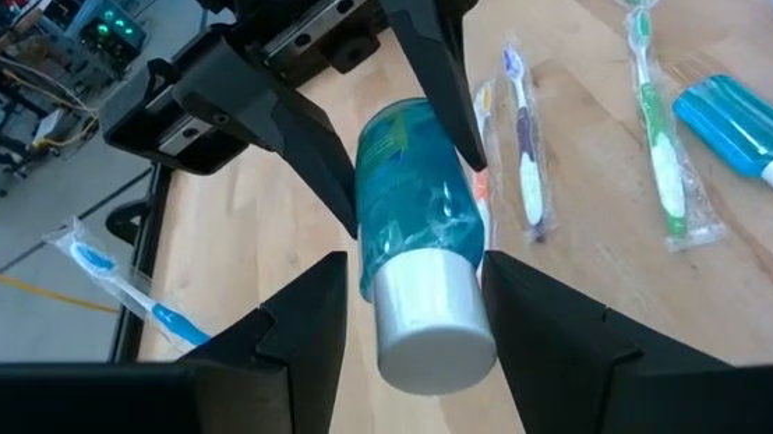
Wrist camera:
Question: If the small blue bottle located at (752, 136) stays put and the white cap located at (437, 352) is nudged so they separate, which way is the white cap located at (437, 352) nudged, right or left, as the camera sees it?
Answer: left

Question: Sweeping your eyes across the image from left to right, which do you reach first, the white cap located at (437, 352) or the small blue bottle located at (752, 136)?
Answer: the white cap

